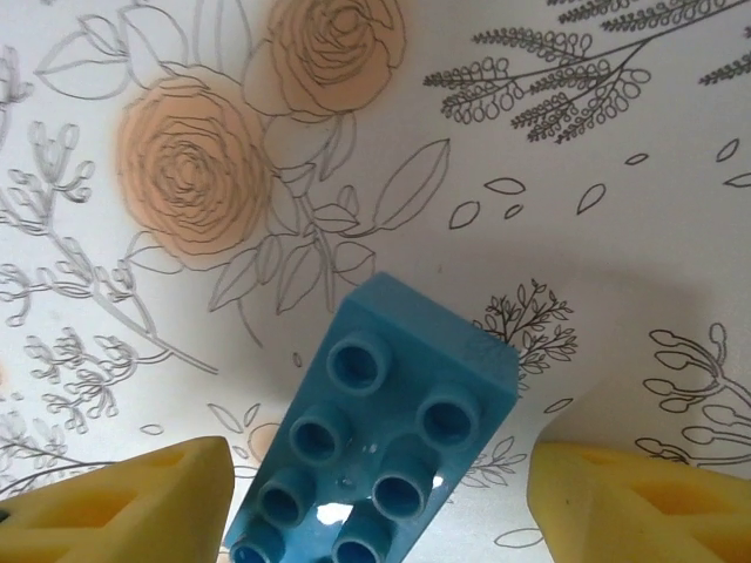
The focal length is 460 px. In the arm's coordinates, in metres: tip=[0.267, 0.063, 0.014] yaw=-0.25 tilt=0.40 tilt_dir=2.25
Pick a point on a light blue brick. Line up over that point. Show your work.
Light blue brick: pixel (376, 446)
Spot straight below the gripper: (384, 455)
Offset right in the image ≈ 0.004 m
Offset up in the image ≈ 0.012 m
Image right, in the arm's axes = (cos(yaw), sin(yaw)) = (cos(-0.25), sin(-0.25)) = (0.969, -0.247)
Image up, in the arm's axes = (-sin(yaw), cos(yaw)) = (0.247, 0.969)
Move = offset right × image right + offset up × image up = 0.004 × (0.969, -0.247) + 0.012 × (0.247, 0.969) = (0.007, 0.011) m
Goal = tip + move = (0.267, 0.063) + (0.007, 0.011) = (0.274, 0.074) m
Distance to move = √(0.007² + 0.011²) = 0.013 m
Lined up to begin with (within 0.02 m)? 0.013 < 0.02, so yes
